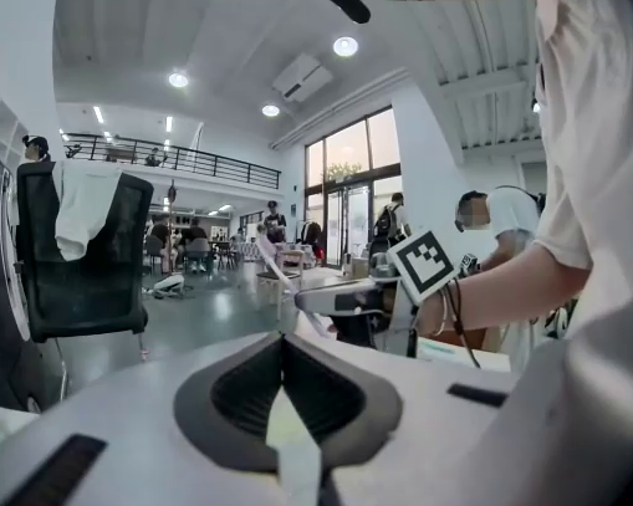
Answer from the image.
Please tell me the depth of the spot at column 287, row 77 as seen from the camera. Measure in feet. 12.0 ft from the camera.
Is the spot at column 220, row 272 more remote from the camera than the spot at column 338, row 261? no
Let me know the depth of the spot at column 368, row 178. Measure in feet. 15.3 ft, roughly.
depth of the spot at column 183, row 220
Measure in feet. Estimated at 15.9 ft.
